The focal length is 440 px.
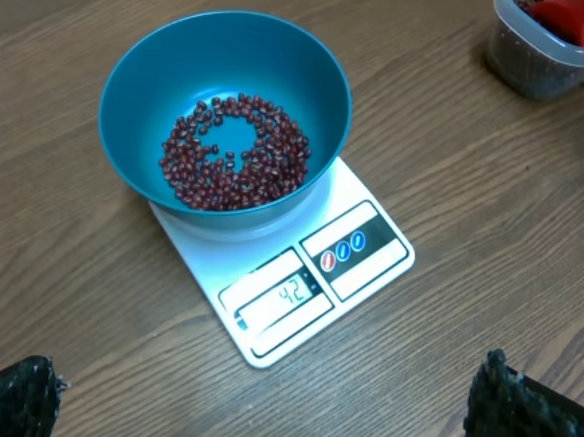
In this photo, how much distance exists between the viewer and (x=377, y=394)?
31.1 cm

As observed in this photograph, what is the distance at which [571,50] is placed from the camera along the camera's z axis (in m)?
0.359

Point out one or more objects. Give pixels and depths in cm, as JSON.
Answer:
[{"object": "blue bowl", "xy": [141, 78], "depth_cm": 31.8}, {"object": "white scale", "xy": [356, 247], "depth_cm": 33.9}]

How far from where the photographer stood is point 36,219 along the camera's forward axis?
1.183 ft

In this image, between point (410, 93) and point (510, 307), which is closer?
point (510, 307)

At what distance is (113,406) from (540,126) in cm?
43.7

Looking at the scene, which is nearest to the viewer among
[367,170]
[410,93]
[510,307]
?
[510,307]

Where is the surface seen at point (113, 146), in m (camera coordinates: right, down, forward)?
(-0.118, -0.047, 0.282)

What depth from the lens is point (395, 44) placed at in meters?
0.460

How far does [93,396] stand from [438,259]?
282 mm

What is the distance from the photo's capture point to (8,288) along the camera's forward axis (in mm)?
333

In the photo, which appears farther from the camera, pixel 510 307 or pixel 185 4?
pixel 185 4

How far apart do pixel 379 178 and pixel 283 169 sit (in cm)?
9.9

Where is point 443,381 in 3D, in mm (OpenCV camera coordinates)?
(109, 118, 317)

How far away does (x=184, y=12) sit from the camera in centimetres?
47.3

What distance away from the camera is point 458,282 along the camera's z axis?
0.349 m

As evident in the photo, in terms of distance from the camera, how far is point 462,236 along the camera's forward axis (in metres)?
0.367

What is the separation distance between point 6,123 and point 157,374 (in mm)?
285
